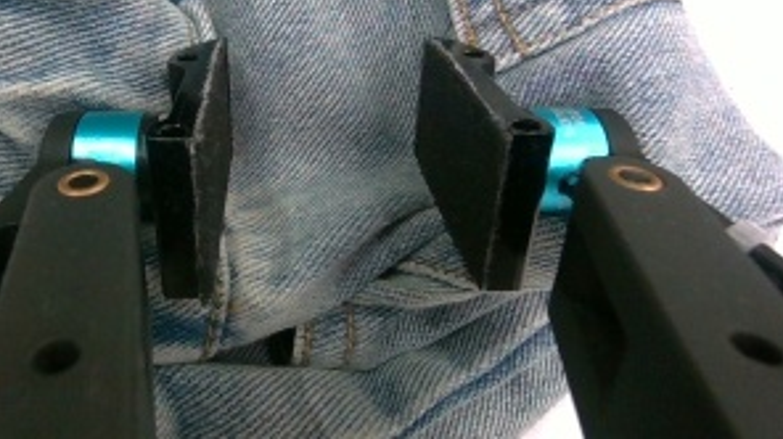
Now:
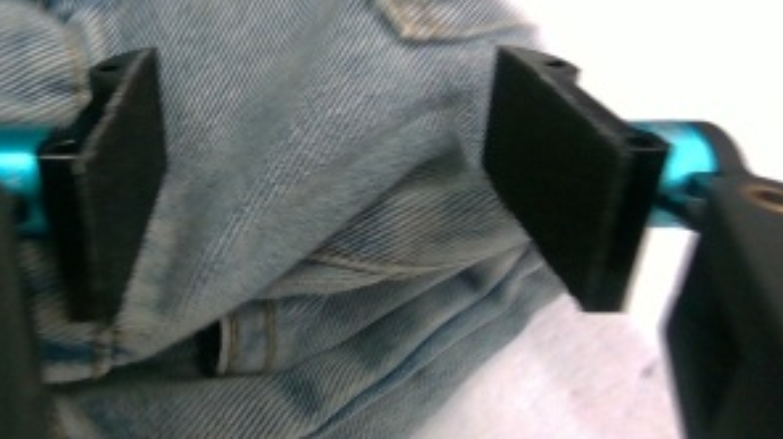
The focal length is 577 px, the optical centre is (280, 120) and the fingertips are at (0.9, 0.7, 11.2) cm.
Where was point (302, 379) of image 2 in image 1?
[383, 376]
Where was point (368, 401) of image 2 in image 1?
[457, 405]
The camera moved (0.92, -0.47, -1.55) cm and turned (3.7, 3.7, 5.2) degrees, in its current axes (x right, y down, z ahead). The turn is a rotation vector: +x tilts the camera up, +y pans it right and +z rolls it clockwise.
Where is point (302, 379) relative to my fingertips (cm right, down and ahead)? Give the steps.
In image 1: (383, 376)
Lens distortion: small
With the camera's turn undone = (383, 376) rotated by (-3.7, -3.7, -5.2) degrees = (372, 410)
Disparity in x = 372 - 302 = 70 px
Pixels from centre = 372 - 280 = 92 px
Depth = (focal length × move right - pixels from centre × move ahead) / disparity = (577 × 0.92 - 92 × (-1.55)) / 70 = (530.84 - (-142.6)) / 70 = 673.44 / 70 = 9.6 cm
Right of the camera = (x - centre x) × depth / focal length = (302 - 280) × 9.6 / 577 = 0.4 cm
Down from the camera = (y - centre y) × depth / focal length = (379 - 120) × 9.6 / 577 = 4.3 cm
From the fingertips = (right, down, depth) - fingertips = (0.4, 4.3, 9.6) - (0.9, 0.7, 11.2) = (-0.5, 3.6, -1.6) cm
Between the fingers? no
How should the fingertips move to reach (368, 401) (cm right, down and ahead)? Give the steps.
In image 1: (457, 405)
Lens distortion: small
With the camera's turn undone = (457, 405) rotated by (-3.7, -3.7, -5.2) degrees = (449, 431)
Disparity in x = 449 - 368 = 81 px
Pixels from centre = 449 - 280 = 169 px
Depth = (focal length × move right - pixels from centre × move ahead) / disparity = (577 × 0.92 - 169 × (-1.55)) / 81 = (530.84 - (-261.95)) / 81 = 792.79 / 81 = 9.8 cm
Right of the camera = (x - centre x) × depth / focal length = (368 - 280) × 9.8 / 577 = 1.5 cm
Down from the camera = (y - centre y) × depth / focal length = (401 - 120) × 9.8 / 577 = 4.8 cm
From the fingertips = (right, down, depth) - fingertips = (1.5, 4.8, 9.8) - (0.9, 0.7, 11.2) = (0.6, 4.1, -1.4) cm
Between the fingers? no
